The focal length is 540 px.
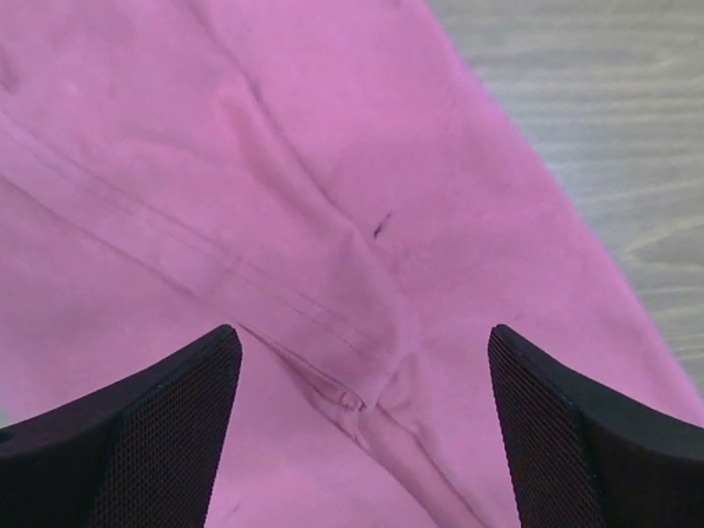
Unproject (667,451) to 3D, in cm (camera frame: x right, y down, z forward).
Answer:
(3.9, 2.3, 6.3)

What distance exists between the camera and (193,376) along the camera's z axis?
11.6cm

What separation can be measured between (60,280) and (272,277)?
8.6 cm

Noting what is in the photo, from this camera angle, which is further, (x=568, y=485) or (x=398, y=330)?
(x=398, y=330)

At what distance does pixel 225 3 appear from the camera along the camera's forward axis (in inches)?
9.08

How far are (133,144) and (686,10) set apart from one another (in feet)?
0.898

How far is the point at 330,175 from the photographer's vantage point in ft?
0.797

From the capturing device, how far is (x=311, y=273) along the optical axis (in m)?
0.243

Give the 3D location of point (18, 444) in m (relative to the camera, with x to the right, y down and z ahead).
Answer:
(-0.044, 0.024, 0.073)

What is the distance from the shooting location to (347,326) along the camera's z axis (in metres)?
0.247

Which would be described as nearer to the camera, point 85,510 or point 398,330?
point 85,510

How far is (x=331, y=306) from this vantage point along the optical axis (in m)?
0.245

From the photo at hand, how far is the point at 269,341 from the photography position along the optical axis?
0.242m

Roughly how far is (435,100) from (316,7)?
0.066 m

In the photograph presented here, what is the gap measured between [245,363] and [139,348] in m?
0.045

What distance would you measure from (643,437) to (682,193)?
24.8 centimetres

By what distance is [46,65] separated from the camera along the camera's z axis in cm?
22.2

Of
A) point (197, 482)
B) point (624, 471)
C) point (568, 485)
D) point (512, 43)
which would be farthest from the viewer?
point (512, 43)

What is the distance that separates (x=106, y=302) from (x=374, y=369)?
0.392 feet

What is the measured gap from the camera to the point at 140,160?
0.230 meters

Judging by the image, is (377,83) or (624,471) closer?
(624,471)

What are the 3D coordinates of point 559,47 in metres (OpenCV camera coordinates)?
(0.100, -0.104, 0.255)

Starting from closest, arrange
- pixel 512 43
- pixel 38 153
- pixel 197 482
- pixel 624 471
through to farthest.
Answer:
pixel 624 471 < pixel 197 482 < pixel 38 153 < pixel 512 43
